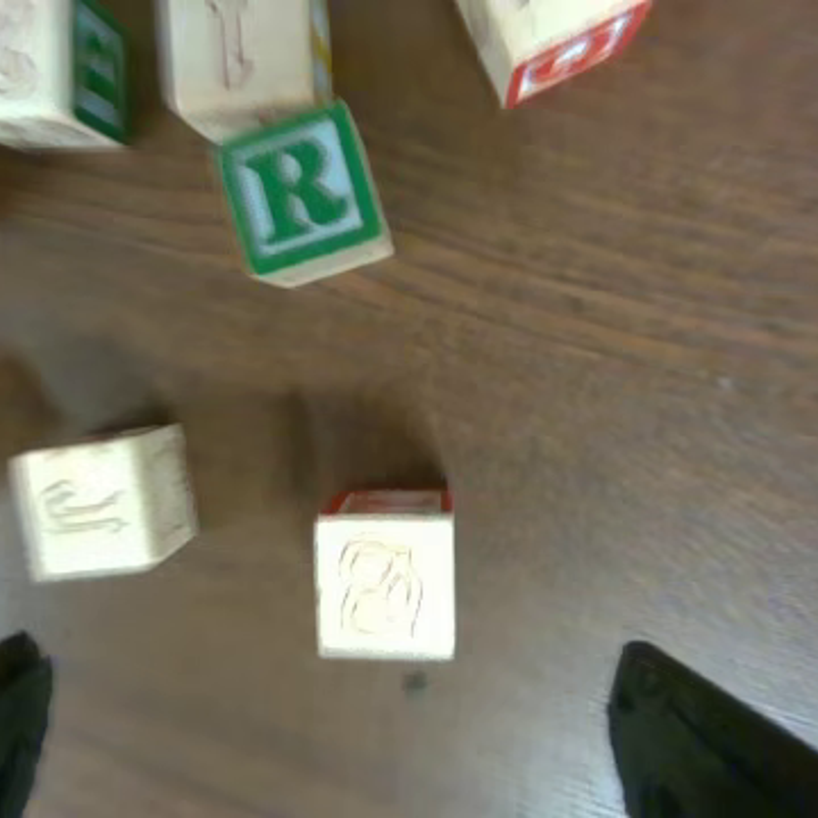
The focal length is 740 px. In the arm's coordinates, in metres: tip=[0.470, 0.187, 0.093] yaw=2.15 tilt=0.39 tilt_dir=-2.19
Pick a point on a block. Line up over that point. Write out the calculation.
Block: pixel (385, 530)
Spot straight below the gripper: (370, 552)
Error right in the picture ≈ 0.003 m
Error up in the picture ≈ 0.004 m
Picture right, in the arm's axes = (cos(yaw), sin(yaw)) = (cos(2.15), sin(2.15)) = (-0.547, 0.837)
Picture up, in the arm's axes = (-sin(yaw), cos(yaw)) = (-0.837, -0.547)
Move = error right · picture right + error up · picture up = 0.003 · (-0.547, 0.837) + 0.004 · (-0.837, -0.547) = (-0.005, 0.000) m
Goal = tip + move = (0.470, 0.187) + (-0.005, 0.000) = (0.465, 0.187) m
Length of the move = √((-0.005)² + 0.000²) = 0.005 m
Already lined up (within 0.02 m)? 0.005 < 0.02, so yes
